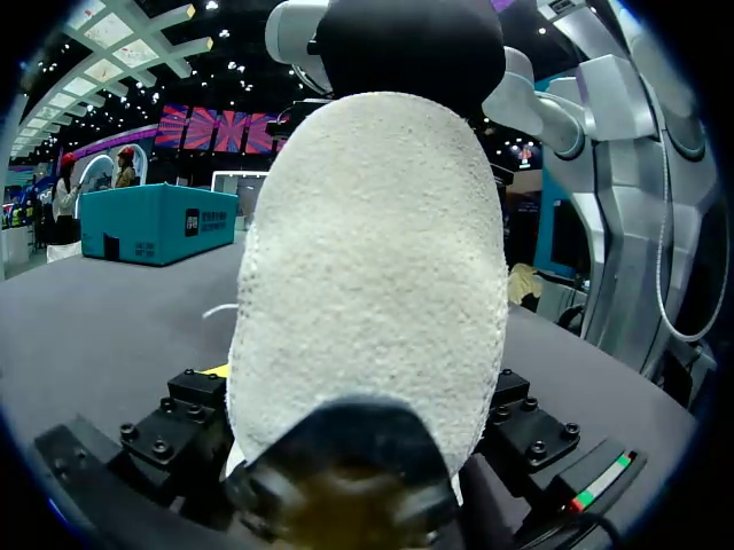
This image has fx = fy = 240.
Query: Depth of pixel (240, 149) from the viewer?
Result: Approximately 4.31 meters.
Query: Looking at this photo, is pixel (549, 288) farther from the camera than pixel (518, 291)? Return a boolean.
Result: False
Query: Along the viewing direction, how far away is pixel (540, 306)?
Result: Roughly 0.98 meters.
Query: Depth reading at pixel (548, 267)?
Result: It's roughly 1.75 meters from the lens.
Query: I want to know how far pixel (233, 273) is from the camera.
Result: Estimated at 0.36 meters.
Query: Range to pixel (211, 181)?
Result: Somewhere near 4.27 meters.
